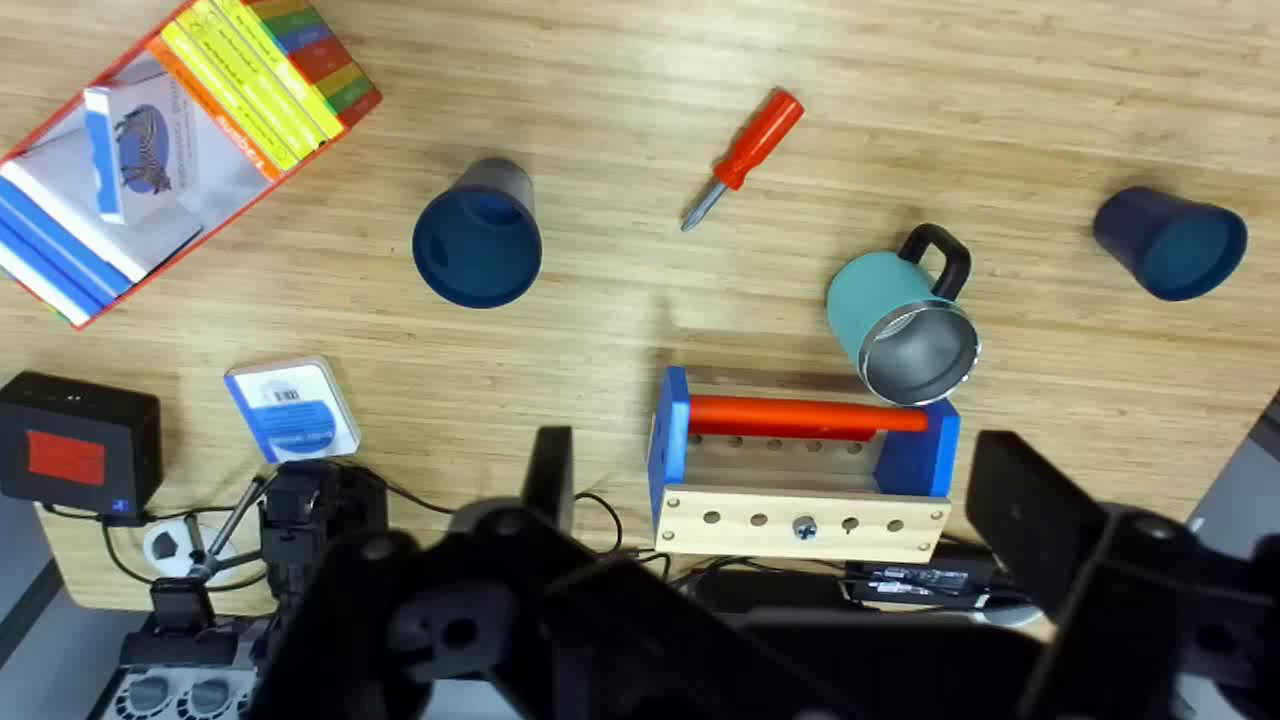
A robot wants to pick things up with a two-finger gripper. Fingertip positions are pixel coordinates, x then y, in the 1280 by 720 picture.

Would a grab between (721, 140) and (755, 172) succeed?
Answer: Yes

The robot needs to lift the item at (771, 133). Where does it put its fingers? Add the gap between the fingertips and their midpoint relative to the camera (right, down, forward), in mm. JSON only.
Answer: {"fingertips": [[712, 148], [753, 180]], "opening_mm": 45, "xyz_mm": [76, -162, 596]}

